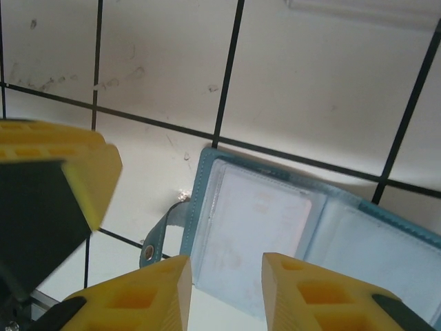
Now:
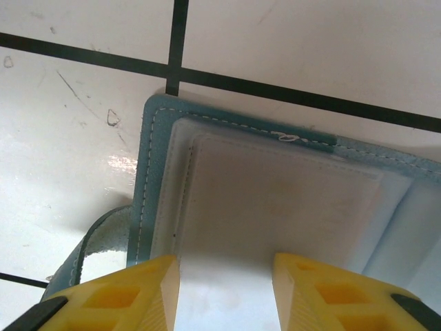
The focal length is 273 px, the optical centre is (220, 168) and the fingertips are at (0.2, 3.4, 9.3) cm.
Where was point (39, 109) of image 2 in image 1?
[155, 150]
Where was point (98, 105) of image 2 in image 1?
[181, 150]
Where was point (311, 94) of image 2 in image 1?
[277, 151]
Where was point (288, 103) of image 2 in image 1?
[267, 155]
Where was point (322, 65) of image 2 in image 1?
[282, 138]
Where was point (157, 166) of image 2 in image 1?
[204, 181]
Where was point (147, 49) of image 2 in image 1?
[205, 127]
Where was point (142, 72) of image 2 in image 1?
[202, 136]
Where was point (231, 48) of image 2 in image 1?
[241, 129]
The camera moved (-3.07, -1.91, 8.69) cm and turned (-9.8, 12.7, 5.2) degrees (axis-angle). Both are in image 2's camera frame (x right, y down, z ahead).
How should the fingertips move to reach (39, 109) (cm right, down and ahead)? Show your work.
In image 1: (155, 150)
Lens distortion: small
Without the rotation = (155, 150) rotated by (9.8, -12.7, -5.2) degrees = (80, 108)
Shift in x = 80 − 39 = 41 px
Pixels from centre = 80 − 220 = -140 px
Depth = (focal length × move right − pixels from centre × move ahead) ÷ shift = (273 × (-3.07) − (-140) × 8.69) ÷ 41 = (-838.11 − (-1216.6)) ÷ 41 = 378.49 ÷ 41 = 9.2 cm
Right of the camera = (x − centre x) × depth ÷ focal length = (39 − 220) × 9.2 ÷ 273 = -6.1 cm
Down from the camera = (y − centre y) × depth ÷ focal length = (109 − 168) × 9.2 ÷ 273 = -2.0 cm
From the fingertips = (right, down, depth) − fingertips = (-6.1, -2.0, 9.2) − (0.2, 3.4, 9.3) = (-6.3, -5.4, -0.1) cm
Between the fingers? no
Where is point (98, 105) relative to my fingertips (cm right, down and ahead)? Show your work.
In image 1: (181, 150)
Lens distortion: small, but the shift is too small to rely on once the turn is undone
Estimated depth ≈ 8.6 cm
Right of the camera = (x − centre x) × depth ÷ focal length = (98 − 220) × 8.6 ÷ 273 = -3.8 cm
Down from the camera = (y − centre y) × depth ÷ focal length = (105 − 168) × 8.6 ÷ 273 = -2.0 cm
From the fingertips = (right, down, depth) − fingertips = (-3.8, -2.0, 8.6) − (0.2, 3.4, 9.3) = (-4.0, -5.4, -0.7) cm
Between the fingers? no
